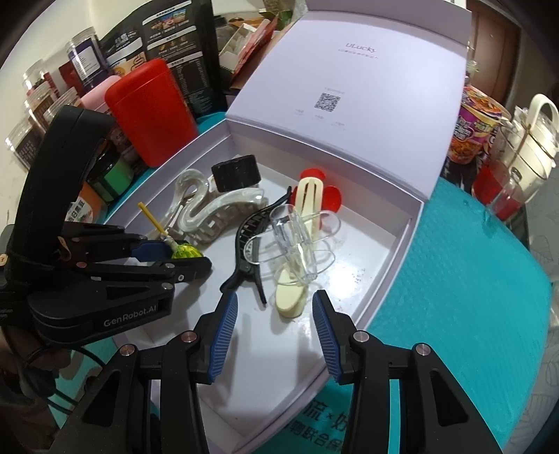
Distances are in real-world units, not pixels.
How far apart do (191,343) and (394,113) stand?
0.664 feet

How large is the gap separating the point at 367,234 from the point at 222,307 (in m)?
0.142

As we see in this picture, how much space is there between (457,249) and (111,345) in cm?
36.4

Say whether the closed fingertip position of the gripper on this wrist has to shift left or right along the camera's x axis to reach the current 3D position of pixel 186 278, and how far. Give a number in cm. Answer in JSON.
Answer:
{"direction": "left", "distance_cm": 6.6}

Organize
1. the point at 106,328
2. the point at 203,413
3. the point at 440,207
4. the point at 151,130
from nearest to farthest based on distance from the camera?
the point at 106,328 < the point at 203,413 < the point at 440,207 < the point at 151,130

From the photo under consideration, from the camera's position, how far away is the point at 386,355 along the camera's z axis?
0.060 metres

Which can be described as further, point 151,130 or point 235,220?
point 151,130

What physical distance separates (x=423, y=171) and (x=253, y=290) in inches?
6.42

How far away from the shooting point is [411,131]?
12.9cm

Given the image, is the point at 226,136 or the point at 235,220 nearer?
the point at 235,220

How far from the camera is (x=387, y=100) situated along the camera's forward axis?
0.445 feet

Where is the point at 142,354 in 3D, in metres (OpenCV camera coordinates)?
(-0.052, 0.046, 0.064)

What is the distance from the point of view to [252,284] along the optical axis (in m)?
0.174

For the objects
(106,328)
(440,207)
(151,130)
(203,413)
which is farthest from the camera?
(151,130)

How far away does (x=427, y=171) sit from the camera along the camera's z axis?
0.408 ft

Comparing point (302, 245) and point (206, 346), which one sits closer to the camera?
point (206, 346)

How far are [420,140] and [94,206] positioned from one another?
15.32 inches

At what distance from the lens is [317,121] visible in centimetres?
16.4

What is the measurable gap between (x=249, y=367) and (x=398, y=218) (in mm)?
168

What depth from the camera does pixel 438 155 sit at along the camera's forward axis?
0.119 m

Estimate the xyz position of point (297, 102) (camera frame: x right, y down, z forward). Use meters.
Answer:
(0.022, -0.127, 0.172)

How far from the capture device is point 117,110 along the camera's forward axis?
7.28 inches

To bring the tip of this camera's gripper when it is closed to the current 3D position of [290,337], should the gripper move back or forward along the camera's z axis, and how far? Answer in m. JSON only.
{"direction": "forward", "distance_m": 0.020}

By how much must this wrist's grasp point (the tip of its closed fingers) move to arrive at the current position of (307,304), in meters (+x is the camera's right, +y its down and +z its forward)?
(0.025, 0.014, 0.030)

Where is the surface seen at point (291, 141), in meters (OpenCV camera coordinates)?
(0.015, -0.087, 0.179)

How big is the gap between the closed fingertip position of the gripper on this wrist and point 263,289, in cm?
3.3

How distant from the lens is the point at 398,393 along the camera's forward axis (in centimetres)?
11.3
